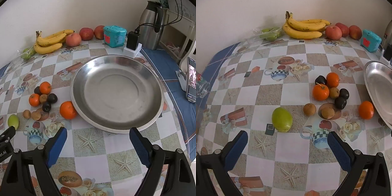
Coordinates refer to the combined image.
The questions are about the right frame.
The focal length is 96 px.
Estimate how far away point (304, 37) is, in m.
0.316
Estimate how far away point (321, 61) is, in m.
0.256
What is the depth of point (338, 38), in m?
0.286
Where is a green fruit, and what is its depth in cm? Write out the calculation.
Position in the image: (282, 119)
Edges: (278, 131), (285, 108)
Size in the image = √((285 - 278)² + (131 - 108)²) = 24 px
True size ≈ 4.5 cm
Distance from the camera = focal length × true size / size in the image = 96 × 4.5 / 24 = 18.0 cm
